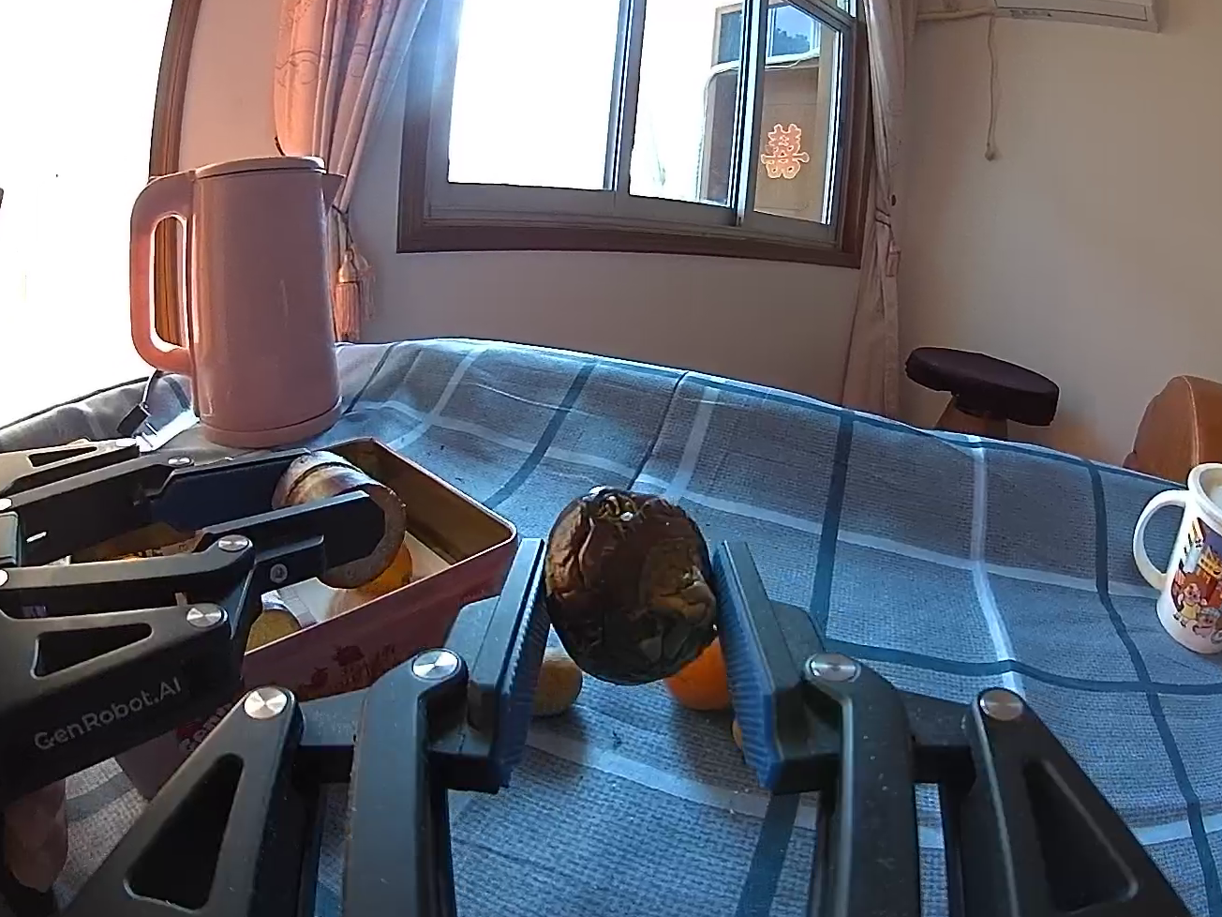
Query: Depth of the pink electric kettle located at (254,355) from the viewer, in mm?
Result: about 386 mm
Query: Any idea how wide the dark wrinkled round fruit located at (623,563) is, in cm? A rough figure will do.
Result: about 3 cm
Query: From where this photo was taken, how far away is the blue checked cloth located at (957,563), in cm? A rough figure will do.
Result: about 31 cm
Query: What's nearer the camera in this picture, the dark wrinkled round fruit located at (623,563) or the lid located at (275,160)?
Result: the dark wrinkled round fruit
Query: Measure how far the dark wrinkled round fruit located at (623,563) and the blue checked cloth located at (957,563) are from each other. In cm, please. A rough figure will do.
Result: about 31 cm
